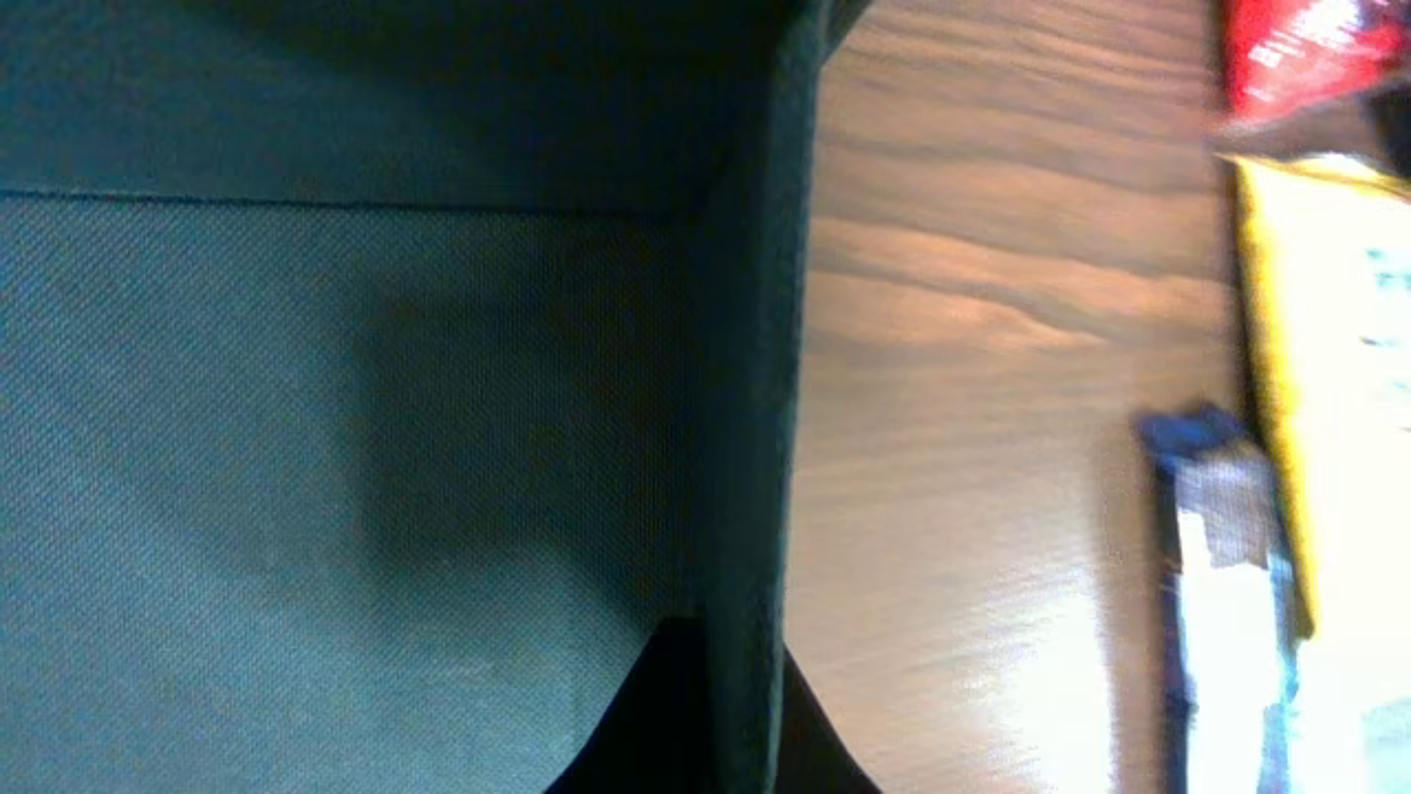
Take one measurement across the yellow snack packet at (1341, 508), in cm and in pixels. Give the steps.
Physical size ≈ 17.7 cm
Edge pixels: (1322, 157), (1352, 703)
Size in the image = √((1352 − 1322)² + (703 − 157)²) = 547 px
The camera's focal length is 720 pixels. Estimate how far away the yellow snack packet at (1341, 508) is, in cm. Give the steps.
Distance = focal length × physical size ÷ size in the image = 720 × 17.7 ÷ 547 = 23.3 cm
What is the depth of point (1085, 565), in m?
0.220
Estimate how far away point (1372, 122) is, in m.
0.264
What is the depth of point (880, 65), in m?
0.185
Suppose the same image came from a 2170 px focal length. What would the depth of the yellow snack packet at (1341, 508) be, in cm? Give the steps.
Distance = focal length × physical size ÷ size in the image = 2170 × 17.7 ÷ 547 = 70.2 cm
